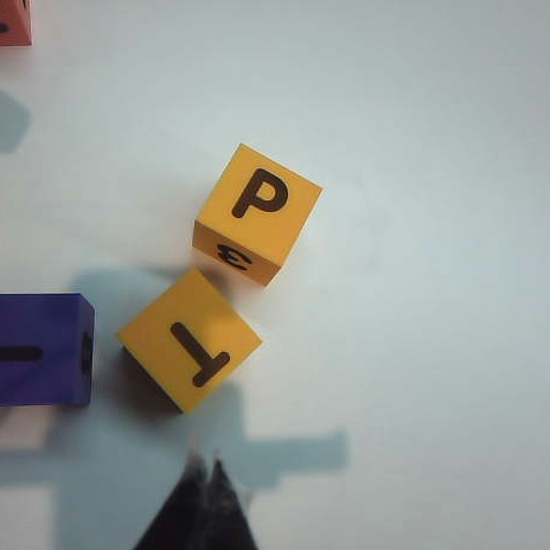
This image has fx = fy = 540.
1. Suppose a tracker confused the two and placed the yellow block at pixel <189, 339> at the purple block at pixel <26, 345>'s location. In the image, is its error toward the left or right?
Left
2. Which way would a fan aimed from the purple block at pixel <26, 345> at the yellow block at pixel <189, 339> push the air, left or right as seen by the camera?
Right
